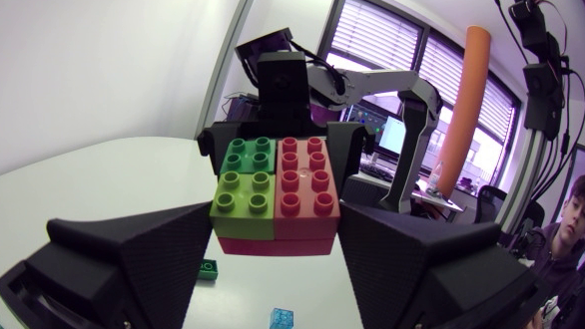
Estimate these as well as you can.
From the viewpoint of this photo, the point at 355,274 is 0.088 m away.
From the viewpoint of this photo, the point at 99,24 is 0.375 m away.
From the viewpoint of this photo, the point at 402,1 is 1.697 m away.
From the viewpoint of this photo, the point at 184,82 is 1.015 m away.
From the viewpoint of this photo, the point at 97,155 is 0.493 m away.
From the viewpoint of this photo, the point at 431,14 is 1.695 m away.
